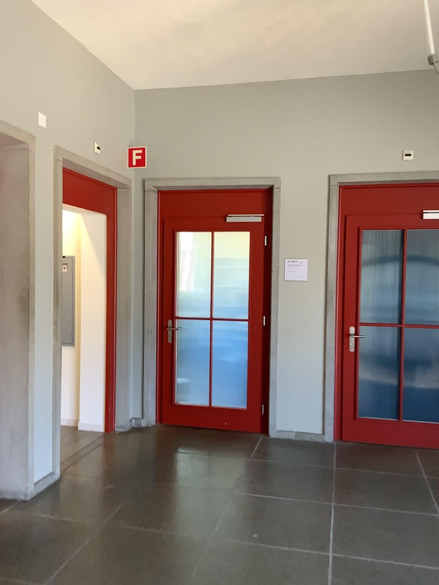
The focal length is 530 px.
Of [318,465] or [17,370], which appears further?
[318,465]

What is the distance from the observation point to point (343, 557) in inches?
116

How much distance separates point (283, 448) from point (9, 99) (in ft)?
11.5

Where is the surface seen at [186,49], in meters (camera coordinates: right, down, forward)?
(-0.26, -1.93, 4.18)

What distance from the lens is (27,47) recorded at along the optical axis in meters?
3.48

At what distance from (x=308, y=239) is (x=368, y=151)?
3.15ft

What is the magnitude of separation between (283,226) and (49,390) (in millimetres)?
2546

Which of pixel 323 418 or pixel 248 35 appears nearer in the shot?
pixel 248 35

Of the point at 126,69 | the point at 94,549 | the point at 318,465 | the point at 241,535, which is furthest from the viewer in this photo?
the point at 126,69

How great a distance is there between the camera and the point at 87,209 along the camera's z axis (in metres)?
4.59

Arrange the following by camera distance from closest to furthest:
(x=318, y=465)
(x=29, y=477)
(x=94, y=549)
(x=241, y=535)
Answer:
(x=94, y=549) → (x=241, y=535) → (x=29, y=477) → (x=318, y=465)

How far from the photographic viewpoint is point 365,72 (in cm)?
467

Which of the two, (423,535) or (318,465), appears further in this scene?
(318,465)

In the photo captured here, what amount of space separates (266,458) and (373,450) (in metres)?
1.00

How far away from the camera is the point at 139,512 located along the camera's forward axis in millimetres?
3403

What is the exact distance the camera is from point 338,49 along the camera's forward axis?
13.5ft

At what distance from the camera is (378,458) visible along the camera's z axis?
14.8 feet

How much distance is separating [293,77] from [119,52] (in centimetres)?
161

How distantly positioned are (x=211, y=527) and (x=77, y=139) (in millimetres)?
3000

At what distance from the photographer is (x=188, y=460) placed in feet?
14.4

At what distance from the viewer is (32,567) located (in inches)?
109

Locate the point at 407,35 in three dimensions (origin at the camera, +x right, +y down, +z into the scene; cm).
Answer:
(137, -187, 382)

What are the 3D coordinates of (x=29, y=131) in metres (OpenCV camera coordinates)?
(-1.26, -1.07, 3.51)
